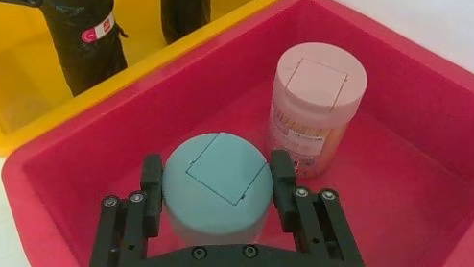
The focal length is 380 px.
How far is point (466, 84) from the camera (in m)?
0.218
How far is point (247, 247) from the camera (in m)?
0.106
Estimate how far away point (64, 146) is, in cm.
19.8
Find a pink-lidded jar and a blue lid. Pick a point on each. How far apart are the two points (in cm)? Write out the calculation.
Pink-lidded jar: pixel (315, 102), depth ~ 19.4 cm
Blue lid: pixel (214, 182), depth ~ 15.2 cm
Difference across the image ~ 6.1 cm
Depth difference = 19.4 - 15.2 = 4.2 cm
Straight-line distance = sqrt(difference across the image**2 + depth difference**2) = sqrt(6.1**2 + 4.2**2) = 7.4 cm
